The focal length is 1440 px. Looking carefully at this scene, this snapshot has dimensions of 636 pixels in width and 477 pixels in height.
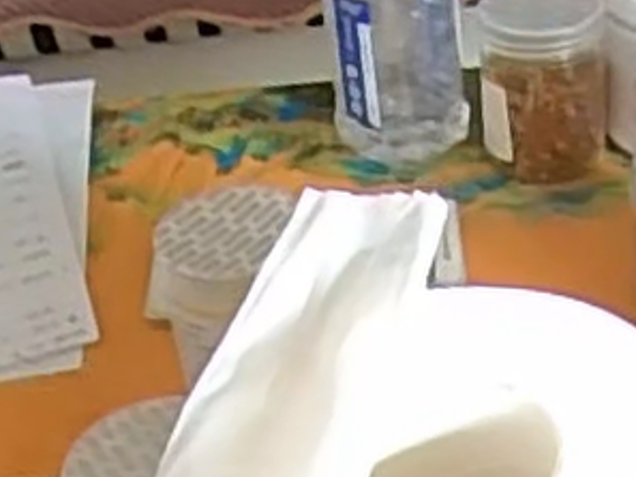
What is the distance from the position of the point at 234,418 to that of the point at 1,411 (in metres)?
0.222

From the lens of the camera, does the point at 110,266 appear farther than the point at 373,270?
Yes

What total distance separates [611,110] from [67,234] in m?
0.261

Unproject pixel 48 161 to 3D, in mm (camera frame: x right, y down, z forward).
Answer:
(-133, -38, 728)

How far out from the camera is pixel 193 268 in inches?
20.65

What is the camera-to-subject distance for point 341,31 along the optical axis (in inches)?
26.20

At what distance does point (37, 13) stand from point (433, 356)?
0.928m

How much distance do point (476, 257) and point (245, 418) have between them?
25.0cm

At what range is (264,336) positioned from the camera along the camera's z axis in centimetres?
42.8

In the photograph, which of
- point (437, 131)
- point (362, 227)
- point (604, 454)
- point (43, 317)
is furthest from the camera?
point (437, 131)

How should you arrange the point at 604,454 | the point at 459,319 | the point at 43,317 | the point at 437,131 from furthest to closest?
the point at 437,131 → the point at 43,317 → the point at 459,319 → the point at 604,454

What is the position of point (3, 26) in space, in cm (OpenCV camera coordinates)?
(-26.7, -18.0, 126.8)

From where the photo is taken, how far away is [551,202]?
66.1 centimetres

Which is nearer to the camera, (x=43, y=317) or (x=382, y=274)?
(x=382, y=274)

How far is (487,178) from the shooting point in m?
0.680

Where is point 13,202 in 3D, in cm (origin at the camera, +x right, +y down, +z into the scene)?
(-14.4, -1.7, 70.4)

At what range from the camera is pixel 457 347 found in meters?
0.406

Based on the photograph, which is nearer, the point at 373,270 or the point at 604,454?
the point at 604,454

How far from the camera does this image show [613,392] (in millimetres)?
391

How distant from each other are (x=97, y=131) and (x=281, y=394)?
37.6cm

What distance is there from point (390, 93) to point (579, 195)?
0.330 ft

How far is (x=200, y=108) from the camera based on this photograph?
75.8 centimetres

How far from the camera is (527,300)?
420 mm
